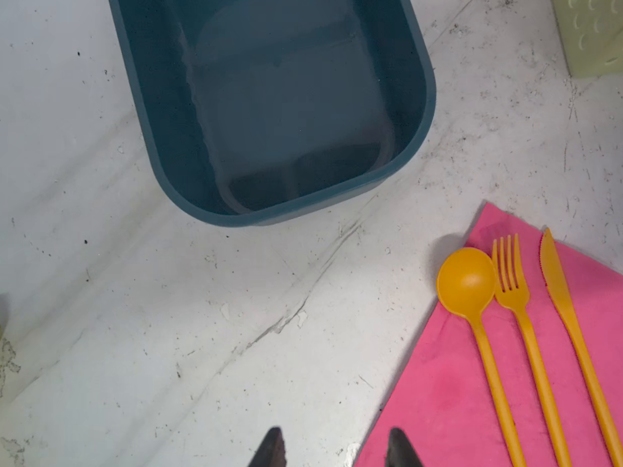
how much farther the point at (52, 220) is than the point at (401, 284): 1.5 inches.
closer one (the point at (59, 91), the point at (576, 150)): The point at (576, 150).
the point at (46, 383) depth estimate: 10.1 inches.
depth reading for the point at (119, 301): 10.2 inches.
the point at (225, 351) camera depth: 9.6 inches.
